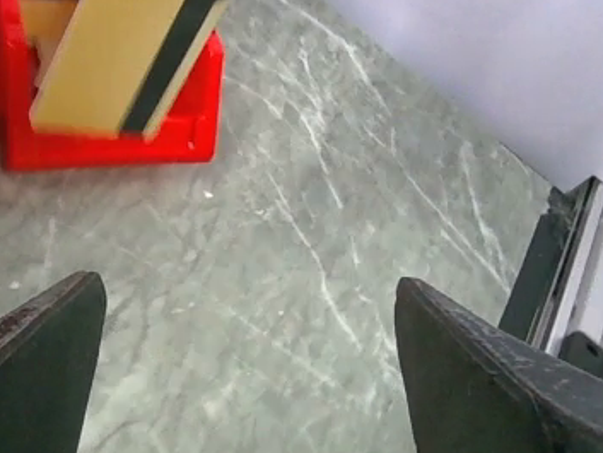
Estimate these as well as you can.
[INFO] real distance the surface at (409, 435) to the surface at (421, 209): 17.6 cm
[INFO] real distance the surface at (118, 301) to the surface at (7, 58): 13.8 cm
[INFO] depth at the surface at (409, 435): 40.0 cm
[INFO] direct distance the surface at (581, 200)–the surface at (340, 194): 27.3 cm
